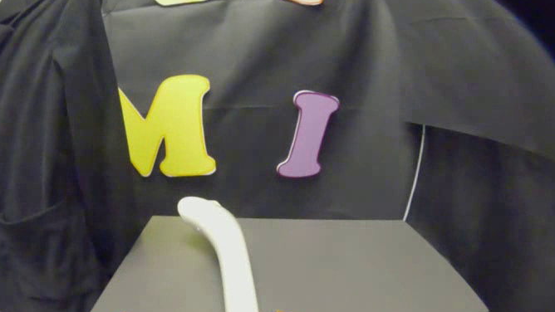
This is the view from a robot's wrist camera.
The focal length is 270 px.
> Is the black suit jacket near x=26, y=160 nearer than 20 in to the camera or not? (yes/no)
yes
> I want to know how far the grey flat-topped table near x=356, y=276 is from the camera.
Approximately 12.1 in.
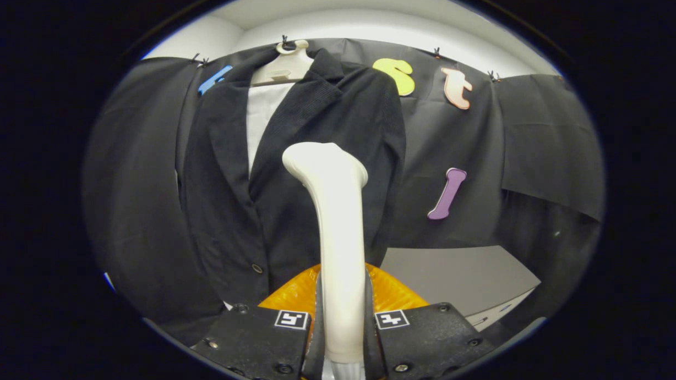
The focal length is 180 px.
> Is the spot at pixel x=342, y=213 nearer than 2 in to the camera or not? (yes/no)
no
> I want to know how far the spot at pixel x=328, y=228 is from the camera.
Approximately 4.5 in.
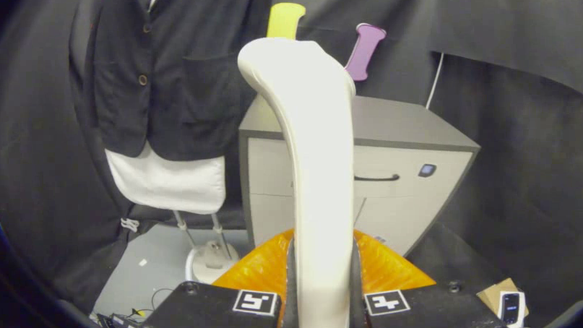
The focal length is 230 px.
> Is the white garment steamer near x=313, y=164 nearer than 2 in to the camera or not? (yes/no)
no
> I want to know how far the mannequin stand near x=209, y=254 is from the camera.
Approximately 40.1 in.
